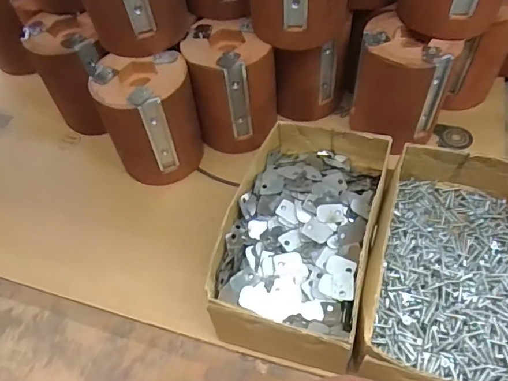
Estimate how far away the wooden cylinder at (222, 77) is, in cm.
41.0
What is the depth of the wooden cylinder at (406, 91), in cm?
39.5
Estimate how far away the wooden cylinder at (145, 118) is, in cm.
39.7
